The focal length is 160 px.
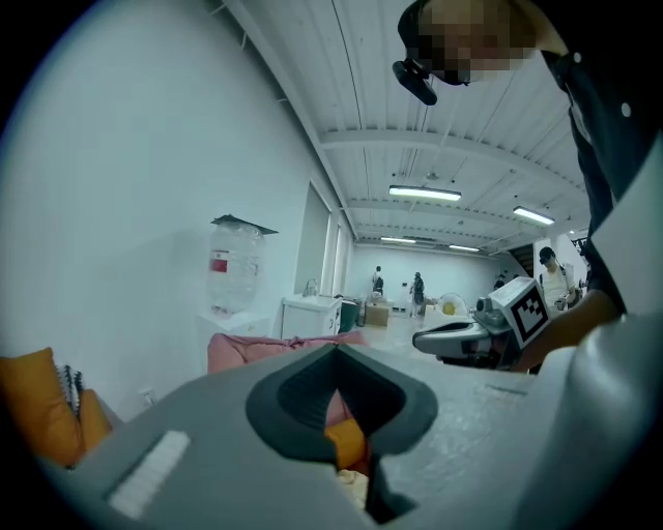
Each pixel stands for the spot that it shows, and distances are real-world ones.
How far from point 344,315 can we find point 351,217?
102.07 inches

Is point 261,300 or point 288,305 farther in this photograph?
point 288,305

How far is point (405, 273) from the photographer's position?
178.13 inches

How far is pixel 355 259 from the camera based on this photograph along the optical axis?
4.89 metres

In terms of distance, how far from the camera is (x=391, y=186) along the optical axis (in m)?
2.13

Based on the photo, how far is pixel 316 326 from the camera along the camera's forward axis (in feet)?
4.74

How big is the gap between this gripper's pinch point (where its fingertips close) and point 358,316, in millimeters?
3582

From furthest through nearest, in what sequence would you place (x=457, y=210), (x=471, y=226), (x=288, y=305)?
(x=471, y=226)
(x=457, y=210)
(x=288, y=305)

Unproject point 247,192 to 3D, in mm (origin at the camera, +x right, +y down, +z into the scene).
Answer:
(-606, -532, 982)

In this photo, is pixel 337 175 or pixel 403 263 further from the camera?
pixel 403 263

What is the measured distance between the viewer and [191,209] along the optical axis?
2.046ft

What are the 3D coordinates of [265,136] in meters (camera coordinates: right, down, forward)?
(-0.550, -1.088, 1.026)

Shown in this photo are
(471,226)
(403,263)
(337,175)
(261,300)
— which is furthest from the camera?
(403,263)

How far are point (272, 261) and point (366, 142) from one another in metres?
1.66

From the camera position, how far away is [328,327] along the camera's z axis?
5.280 ft

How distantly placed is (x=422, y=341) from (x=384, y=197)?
3.33 m

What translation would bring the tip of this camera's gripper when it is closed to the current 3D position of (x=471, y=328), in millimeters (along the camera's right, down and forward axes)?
(181, 32, 51)

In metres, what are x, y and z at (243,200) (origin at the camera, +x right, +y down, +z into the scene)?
(-0.613, -0.461, 0.965)

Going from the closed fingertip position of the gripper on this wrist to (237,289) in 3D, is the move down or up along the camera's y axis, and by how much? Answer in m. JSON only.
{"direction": "down", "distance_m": 0.058}

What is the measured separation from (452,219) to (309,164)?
350.1cm

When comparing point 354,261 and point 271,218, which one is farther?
point 354,261

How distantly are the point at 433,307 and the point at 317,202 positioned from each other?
3.36 m

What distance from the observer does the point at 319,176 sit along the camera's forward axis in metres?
2.21

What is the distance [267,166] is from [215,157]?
0.51 meters

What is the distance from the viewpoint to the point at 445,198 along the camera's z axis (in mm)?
1952

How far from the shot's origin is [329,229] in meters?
3.27

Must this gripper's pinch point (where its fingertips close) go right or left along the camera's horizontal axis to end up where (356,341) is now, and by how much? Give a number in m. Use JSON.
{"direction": "right", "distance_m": 0.103}
